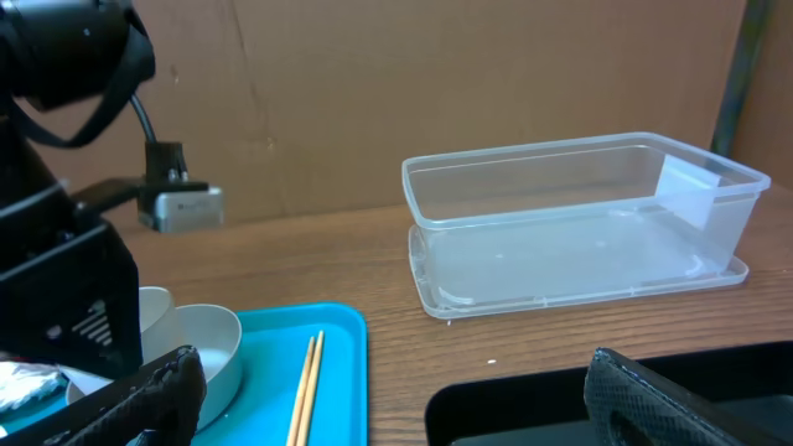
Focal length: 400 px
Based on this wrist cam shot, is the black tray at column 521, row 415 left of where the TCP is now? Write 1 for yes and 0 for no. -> 0
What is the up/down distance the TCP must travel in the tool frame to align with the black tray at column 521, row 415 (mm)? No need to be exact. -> down: 159
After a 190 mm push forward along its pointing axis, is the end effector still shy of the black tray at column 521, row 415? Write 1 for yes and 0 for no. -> 0
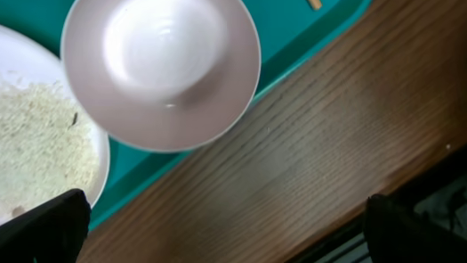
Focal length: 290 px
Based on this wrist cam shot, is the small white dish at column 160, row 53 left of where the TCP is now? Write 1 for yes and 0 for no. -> 1
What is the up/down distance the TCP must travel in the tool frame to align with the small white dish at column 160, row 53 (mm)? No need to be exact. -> up: 10
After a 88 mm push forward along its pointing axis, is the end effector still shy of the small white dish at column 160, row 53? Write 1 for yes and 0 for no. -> 1
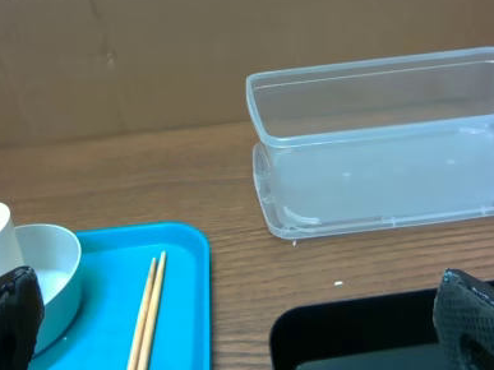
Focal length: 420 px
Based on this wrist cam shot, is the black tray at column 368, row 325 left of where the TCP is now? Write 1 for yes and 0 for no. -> 0
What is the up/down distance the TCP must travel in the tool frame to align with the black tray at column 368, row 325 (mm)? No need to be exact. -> down: 148
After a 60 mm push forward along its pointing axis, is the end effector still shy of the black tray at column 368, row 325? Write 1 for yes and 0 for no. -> 1
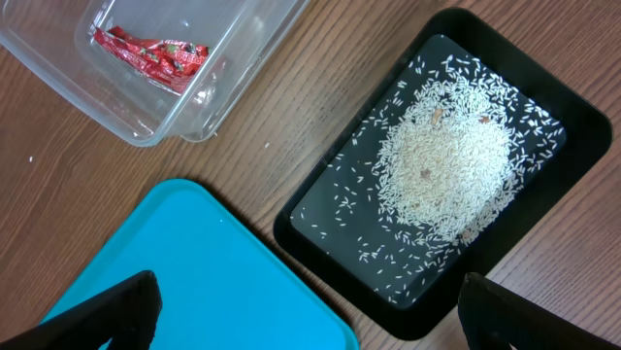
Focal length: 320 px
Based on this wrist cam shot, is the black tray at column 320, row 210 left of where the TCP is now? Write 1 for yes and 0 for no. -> 0
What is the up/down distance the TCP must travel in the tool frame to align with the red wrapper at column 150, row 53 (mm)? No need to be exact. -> up: 50
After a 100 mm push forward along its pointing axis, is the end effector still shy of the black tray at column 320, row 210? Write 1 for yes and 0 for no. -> 1
